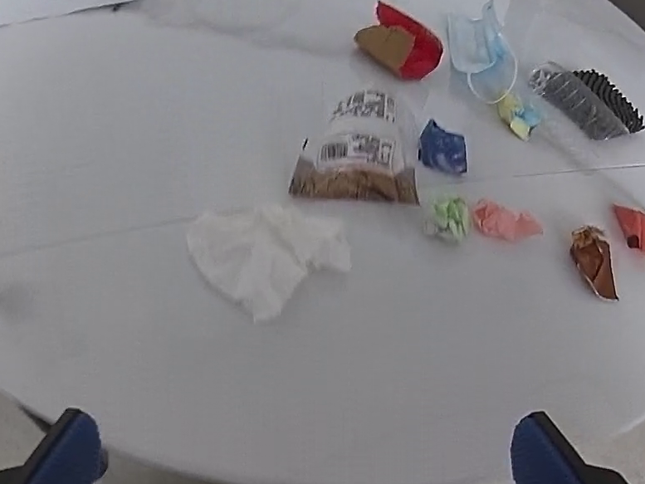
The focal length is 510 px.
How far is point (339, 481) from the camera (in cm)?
28.3
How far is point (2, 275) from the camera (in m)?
0.329
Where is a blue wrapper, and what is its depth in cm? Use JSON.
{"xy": [440, 147], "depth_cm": 42.0}
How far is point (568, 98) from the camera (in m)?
0.496
